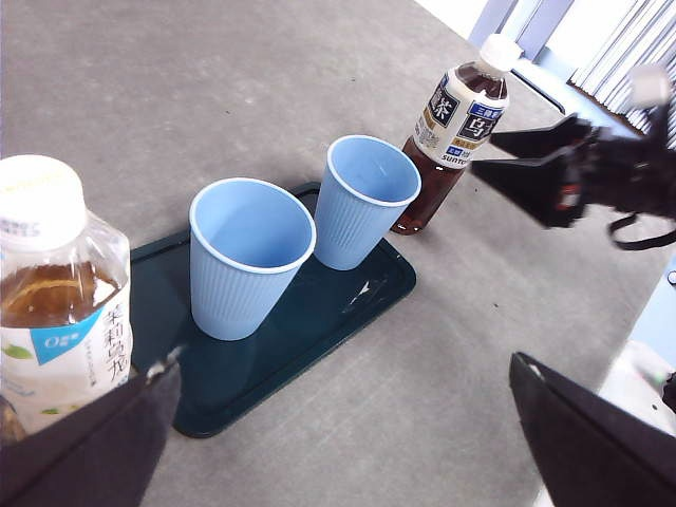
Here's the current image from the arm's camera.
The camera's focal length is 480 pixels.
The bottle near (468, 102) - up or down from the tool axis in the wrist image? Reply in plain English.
In the wrist camera image, pointing straight at the bottle near (468, 102) requires the gripper to move up.

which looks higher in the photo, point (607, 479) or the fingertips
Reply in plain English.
The fingertips are higher in the photo.

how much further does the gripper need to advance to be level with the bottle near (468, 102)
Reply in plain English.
The axial distance from the jaws to the bottle near (468, 102) is 32.7 cm.

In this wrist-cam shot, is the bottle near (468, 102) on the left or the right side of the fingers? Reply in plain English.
Relative to the end effector, the bottle near (468, 102) falls on the right.

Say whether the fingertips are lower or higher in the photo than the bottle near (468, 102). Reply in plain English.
The fingertips are lower in the photo.

